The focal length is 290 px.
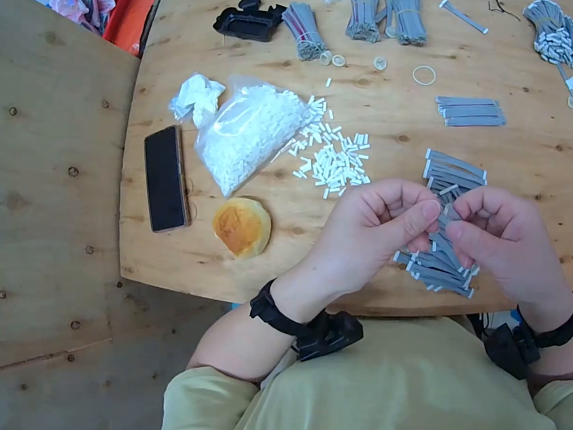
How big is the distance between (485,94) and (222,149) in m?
0.377

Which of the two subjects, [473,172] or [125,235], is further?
[125,235]

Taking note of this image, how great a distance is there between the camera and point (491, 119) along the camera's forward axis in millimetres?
314

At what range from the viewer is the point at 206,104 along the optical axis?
1.324ft

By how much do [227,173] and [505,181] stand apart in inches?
14.96

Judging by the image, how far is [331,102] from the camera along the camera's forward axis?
38.0cm

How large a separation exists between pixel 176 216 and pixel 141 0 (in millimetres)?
516

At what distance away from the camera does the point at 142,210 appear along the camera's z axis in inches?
18.41

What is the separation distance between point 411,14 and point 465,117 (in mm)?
167

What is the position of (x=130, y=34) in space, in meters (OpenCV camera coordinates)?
(-0.352, -0.374, 0.480)

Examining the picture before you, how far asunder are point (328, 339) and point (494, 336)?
0.154 metres

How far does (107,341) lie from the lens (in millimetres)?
450

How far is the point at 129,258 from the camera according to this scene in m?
0.489

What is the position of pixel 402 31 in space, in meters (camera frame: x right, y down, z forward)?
(0.158, -0.255, 0.328)

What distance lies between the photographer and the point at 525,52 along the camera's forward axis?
290 mm

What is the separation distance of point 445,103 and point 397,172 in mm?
122

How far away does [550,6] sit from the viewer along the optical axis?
0.746 feet

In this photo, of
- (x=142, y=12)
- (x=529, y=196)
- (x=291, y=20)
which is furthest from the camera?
(x=142, y=12)

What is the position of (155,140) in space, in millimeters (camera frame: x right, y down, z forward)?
(-223, -118, 447)

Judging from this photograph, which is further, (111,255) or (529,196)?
(111,255)

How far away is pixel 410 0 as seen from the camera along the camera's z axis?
314mm

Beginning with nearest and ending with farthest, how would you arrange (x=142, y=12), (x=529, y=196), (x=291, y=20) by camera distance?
(x=529, y=196), (x=291, y=20), (x=142, y=12)

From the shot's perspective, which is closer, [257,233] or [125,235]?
[257,233]
